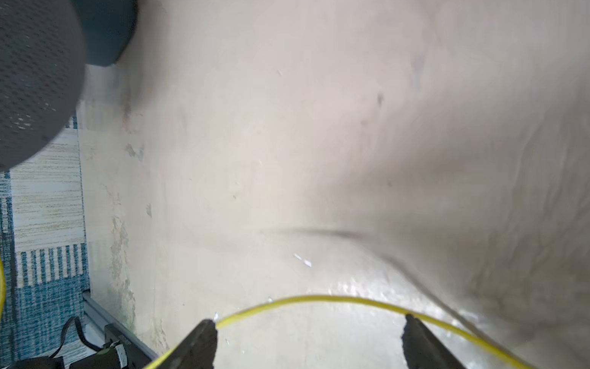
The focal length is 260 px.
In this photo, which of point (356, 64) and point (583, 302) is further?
point (356, 64)

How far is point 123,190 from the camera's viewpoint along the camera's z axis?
1.313 feet

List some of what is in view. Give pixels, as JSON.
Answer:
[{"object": "yellow cable", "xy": [324, 298]}]

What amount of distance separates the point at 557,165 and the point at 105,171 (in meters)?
0.56

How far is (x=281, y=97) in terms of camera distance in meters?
0.17

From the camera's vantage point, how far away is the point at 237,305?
0.22 m

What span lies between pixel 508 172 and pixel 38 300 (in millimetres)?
836

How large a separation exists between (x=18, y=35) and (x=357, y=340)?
298 mm

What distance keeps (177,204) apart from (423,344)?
0.26 meters

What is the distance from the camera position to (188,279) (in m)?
0.27

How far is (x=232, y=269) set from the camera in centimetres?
21.8

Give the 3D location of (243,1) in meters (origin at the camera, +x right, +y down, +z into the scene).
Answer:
(-0.037, -0.126, 0.195)

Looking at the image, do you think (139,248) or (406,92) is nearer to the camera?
(406,92)

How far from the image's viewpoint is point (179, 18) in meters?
0.26

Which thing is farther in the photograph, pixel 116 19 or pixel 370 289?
pixel 116 19

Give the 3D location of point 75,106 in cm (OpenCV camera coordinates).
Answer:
(-17.5, -5.8, 21.8)

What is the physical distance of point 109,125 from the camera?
429 millimetres

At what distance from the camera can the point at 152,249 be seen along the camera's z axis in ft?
1.09
